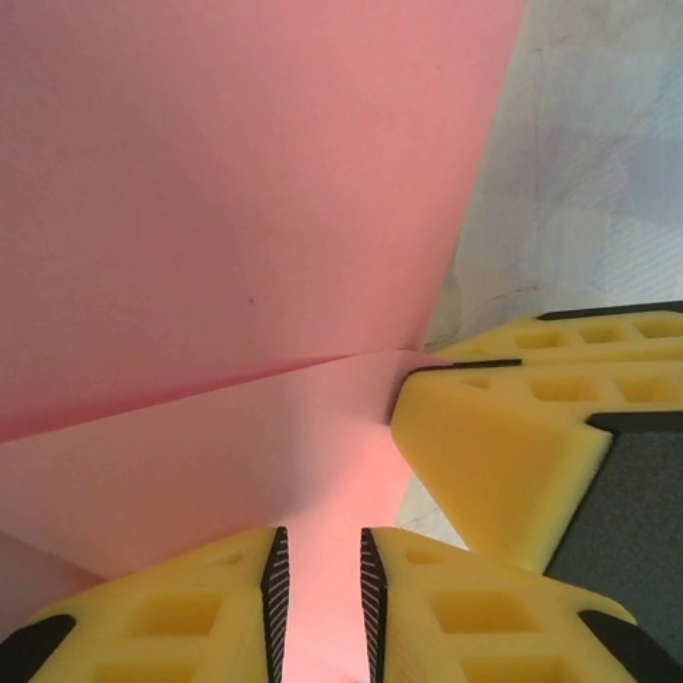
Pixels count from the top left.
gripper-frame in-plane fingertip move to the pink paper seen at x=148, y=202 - 2 cm left, 6 cm up.
